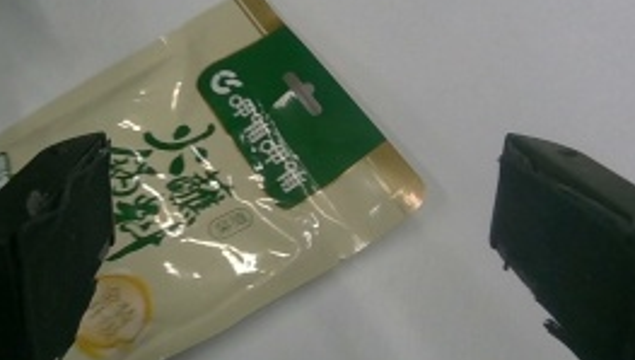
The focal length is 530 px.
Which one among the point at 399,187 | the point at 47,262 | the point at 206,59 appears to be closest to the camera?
the point at 47,262

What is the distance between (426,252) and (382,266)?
0.02 metres

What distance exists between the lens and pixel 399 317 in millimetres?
193

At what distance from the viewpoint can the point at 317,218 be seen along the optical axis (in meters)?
0.20

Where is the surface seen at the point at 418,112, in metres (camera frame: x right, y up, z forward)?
(0.041, 0.028, 0.221)

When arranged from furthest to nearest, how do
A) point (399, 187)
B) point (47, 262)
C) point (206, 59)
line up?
1. point (206, 59)
2. point (399, 187)
3. point (47, 262)

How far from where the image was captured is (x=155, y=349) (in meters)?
0.17

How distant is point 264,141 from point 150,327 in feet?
0.26

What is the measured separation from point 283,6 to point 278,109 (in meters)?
0.06

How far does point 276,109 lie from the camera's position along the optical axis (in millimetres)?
209

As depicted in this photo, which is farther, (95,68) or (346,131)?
(95,68)

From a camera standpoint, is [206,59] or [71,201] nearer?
[71,201]

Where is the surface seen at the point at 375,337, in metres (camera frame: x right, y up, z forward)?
(0.019, -0.054, 0.191)

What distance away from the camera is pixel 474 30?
0.23 metres

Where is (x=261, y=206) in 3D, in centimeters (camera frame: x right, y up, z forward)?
(-2.1, -1.0, 19.7)

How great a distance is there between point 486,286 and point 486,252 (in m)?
0.01

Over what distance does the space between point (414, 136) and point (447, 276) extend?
56mm

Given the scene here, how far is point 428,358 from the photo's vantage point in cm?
18.9

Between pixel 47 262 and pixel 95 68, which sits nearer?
pixel 47 262

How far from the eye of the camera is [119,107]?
8.47 inches

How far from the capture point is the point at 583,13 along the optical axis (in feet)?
0.78

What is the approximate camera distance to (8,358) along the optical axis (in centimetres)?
6.5
